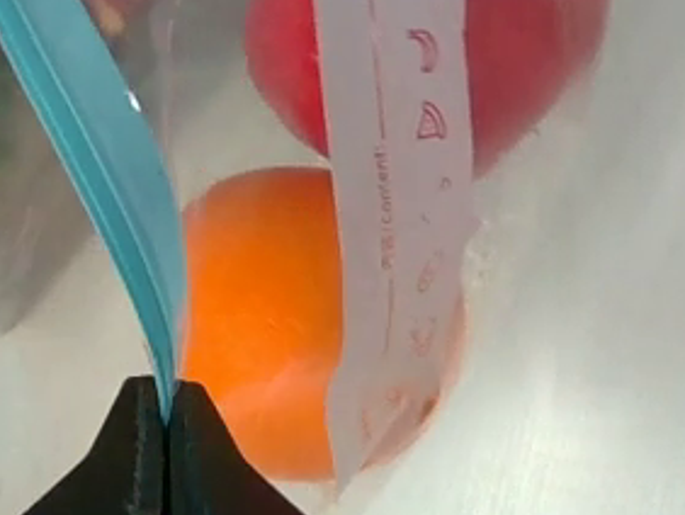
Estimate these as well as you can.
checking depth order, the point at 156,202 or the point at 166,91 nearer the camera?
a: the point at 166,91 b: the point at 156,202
b
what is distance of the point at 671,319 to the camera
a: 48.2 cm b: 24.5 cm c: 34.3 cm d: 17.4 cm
c
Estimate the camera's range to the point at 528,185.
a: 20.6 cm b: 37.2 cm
b
